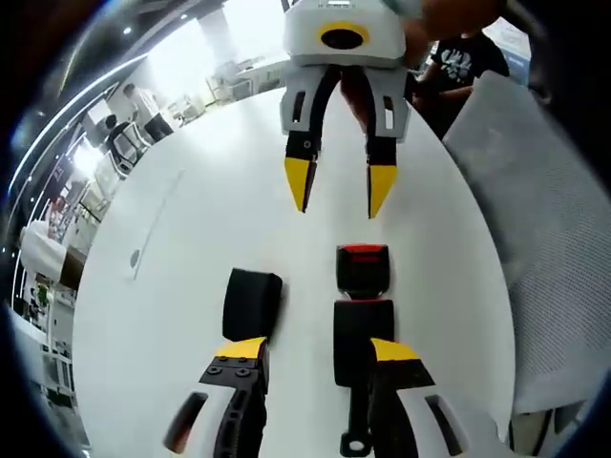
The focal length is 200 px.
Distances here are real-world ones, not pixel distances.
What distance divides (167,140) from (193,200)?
54.6 centimetres

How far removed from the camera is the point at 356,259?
0.173m

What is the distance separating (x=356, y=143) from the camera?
291 millimetres

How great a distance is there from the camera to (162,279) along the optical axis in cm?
23.3

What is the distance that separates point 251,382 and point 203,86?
14.665ft

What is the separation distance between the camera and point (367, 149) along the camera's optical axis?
5.53 inches

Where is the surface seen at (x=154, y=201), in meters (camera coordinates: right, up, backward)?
(-0.359, 0.091, -0.341)

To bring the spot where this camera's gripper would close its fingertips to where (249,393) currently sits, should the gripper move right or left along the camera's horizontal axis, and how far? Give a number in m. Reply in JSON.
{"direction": "left", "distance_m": 0.027}

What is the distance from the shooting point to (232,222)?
0.253 m

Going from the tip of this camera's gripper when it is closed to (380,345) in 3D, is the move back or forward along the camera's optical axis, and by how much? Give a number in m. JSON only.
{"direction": "back", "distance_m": 0.024}

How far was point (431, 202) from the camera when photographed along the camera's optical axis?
0.214 m

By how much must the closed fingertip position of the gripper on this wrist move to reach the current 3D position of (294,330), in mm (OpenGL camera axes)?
(-22, -24, -59)

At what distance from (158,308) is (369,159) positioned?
313mm

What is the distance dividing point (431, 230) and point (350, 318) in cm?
13.5

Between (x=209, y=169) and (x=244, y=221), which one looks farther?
(x=209, y=169)

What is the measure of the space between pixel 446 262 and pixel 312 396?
0.183 m

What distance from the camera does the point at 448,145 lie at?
0.894 feet

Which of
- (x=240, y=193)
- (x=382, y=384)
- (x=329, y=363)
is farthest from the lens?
(x=240, y=193)

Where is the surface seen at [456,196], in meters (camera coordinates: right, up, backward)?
(0.186, 0.060, -0.212)

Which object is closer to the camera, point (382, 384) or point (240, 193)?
point (382, 384)

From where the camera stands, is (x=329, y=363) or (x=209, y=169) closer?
(x=329, y=363)

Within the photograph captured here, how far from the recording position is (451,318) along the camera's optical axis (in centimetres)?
15.0

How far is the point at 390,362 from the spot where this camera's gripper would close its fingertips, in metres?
0.051

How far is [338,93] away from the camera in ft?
1.380

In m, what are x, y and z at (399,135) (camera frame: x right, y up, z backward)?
(0.065, 0.082, -0.129)

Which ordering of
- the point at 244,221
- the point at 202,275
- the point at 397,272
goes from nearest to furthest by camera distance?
the point at 397,272
the point at 202,275
the point at 244,221

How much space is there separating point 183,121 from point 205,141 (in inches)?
146.47
